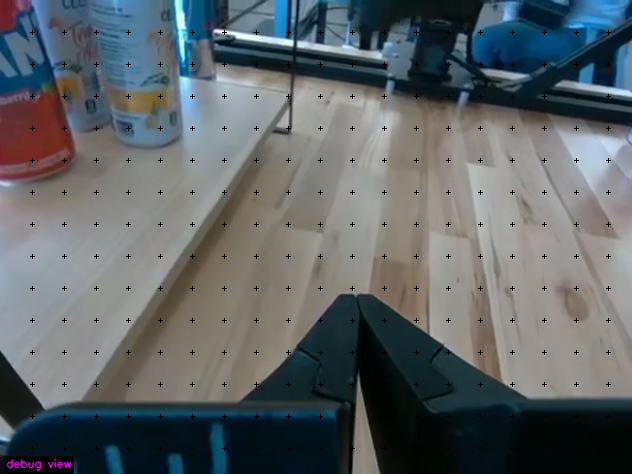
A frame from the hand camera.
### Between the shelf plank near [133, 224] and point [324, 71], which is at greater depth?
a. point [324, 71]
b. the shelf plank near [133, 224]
a

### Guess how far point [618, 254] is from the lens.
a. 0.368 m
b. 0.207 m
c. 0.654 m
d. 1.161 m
a

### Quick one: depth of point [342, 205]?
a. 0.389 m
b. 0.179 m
a

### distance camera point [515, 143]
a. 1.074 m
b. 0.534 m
b

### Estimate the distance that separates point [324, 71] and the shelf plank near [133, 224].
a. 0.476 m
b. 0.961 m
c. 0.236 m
a

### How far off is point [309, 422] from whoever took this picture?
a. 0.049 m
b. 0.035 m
b

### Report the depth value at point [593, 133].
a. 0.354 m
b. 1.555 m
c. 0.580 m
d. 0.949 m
c

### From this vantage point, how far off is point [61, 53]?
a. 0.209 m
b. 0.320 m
b

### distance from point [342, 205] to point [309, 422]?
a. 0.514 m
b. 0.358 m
b

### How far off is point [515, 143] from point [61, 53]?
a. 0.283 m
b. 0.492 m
b

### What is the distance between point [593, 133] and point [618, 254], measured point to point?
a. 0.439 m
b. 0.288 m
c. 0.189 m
b

